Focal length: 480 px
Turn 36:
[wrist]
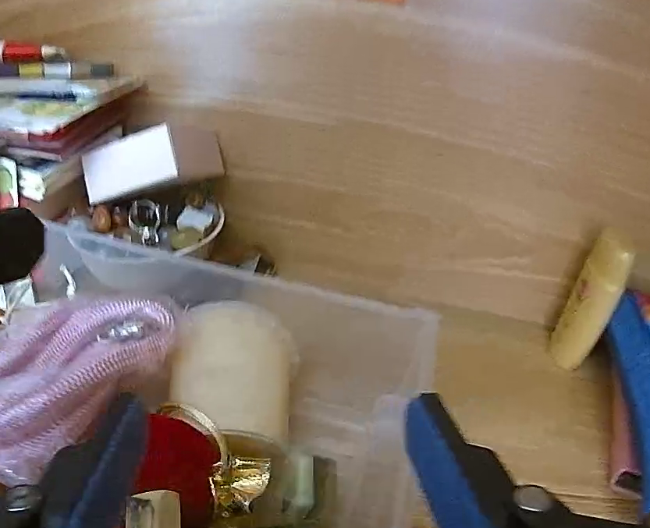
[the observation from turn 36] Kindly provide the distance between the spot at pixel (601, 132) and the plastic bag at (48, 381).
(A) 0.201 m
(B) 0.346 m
(B)

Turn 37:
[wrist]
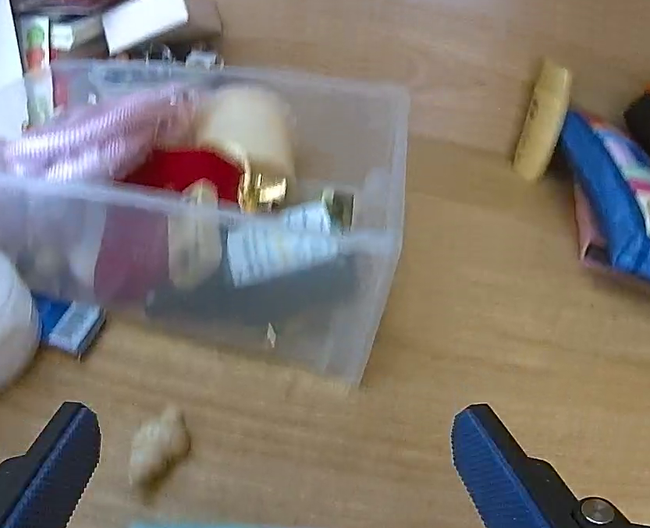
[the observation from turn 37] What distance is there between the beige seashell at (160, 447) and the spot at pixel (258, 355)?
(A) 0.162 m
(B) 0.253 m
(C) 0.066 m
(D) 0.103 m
(C)

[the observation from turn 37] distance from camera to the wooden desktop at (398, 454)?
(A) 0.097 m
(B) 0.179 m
(B)

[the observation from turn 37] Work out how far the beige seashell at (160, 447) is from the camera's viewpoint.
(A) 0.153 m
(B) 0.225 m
(A)

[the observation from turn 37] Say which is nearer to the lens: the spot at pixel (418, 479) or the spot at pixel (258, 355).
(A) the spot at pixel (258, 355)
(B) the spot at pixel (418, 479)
(B)

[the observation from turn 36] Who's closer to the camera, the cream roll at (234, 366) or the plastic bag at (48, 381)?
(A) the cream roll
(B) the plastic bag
(B)

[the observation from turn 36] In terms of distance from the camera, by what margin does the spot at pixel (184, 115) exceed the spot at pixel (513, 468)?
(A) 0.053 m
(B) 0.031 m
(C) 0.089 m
(C)

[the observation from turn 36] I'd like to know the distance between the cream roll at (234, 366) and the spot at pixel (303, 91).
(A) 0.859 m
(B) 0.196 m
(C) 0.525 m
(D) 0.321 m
(B)

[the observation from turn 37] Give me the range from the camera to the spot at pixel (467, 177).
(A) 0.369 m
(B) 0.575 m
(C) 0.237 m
(A)

